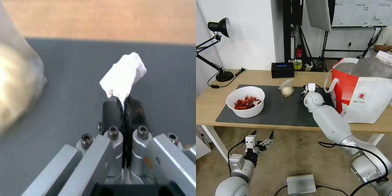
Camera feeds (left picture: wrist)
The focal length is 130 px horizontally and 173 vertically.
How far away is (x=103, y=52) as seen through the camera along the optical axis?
17.4 centimetres

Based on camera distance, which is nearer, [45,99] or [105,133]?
[105,133]

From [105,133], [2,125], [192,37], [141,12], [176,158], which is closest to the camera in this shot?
[176,158]

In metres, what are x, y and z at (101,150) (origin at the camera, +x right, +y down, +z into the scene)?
(0.002, 0.022, 0.074)

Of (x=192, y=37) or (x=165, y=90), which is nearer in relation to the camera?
(x=165, y=90)

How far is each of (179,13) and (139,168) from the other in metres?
0.218

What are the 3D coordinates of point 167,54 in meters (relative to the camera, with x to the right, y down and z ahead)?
(0.091, -0.043, 0.167)

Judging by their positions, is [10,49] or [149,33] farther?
[149,33]

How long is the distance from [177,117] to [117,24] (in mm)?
143

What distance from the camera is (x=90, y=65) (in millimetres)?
165

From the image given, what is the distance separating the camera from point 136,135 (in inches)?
3.52

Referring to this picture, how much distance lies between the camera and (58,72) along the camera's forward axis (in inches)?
6.43

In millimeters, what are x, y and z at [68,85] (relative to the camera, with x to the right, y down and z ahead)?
(-33, -11, 153)

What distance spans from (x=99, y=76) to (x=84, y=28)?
0.298 ft

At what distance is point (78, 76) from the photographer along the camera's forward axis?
6.21 inches

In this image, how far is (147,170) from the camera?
91 mm

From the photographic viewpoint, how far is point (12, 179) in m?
0.114

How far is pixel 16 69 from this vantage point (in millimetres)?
148

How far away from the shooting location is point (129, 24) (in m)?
0.209

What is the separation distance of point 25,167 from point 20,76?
74mm

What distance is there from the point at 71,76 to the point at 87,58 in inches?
1.09

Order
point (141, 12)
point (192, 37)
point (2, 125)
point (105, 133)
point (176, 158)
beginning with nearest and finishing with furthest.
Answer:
1. point (176, 158)
2. point (105, 133)
3. point (2, 125)
4. point (192, 37)
5. point (141, 12)

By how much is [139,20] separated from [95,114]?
0.151 metres
